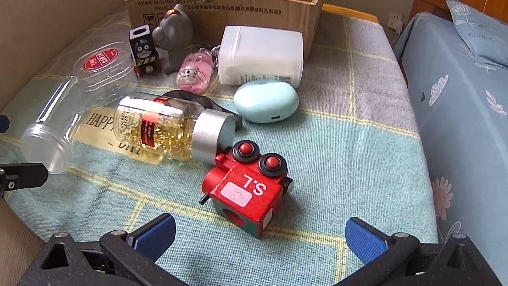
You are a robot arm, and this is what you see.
The direction the black toy must move sideways to be horizontally centred in the image is right.
The black toy, when compared with the white container near x=259, y=58 in the photo, sits on the left.
Vertical direction in the photo, the pink keychain to the red toy train: down.
The vertical direction in the picture that takes the white container near x=259, y=58 to the red toy train is down.
Against the red toy train, in depth from the camera, the black toy is farther.
the depth move for the white container near x=259, y=58 to reach the red toy train, relative to the camera, is closer
The black toy lies, in relation to the red toy train, on the left side of it in the image.
